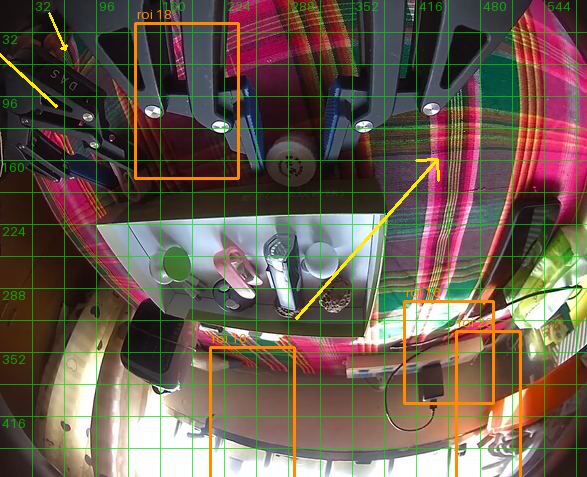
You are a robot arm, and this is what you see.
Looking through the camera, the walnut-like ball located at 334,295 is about 168 millimeters away.
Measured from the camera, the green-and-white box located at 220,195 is 138 millimeters away.
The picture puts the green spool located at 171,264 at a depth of 185 millimeters.
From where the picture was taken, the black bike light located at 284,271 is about 153 millimeters away.
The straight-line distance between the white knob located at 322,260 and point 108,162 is 201 millimeters.
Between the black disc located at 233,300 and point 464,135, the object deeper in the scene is the black disc located at 233,300.
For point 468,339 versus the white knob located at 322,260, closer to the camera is the white knob located at 322,260.
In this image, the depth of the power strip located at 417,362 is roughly 276 millimeters.
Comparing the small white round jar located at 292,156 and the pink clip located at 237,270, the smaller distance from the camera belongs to the small white round jar.
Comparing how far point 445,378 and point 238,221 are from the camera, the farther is point 445,378.
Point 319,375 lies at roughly 445 millimeters from the camera.
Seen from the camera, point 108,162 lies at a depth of 145 millimeters.
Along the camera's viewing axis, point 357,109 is 73 millimeters out.
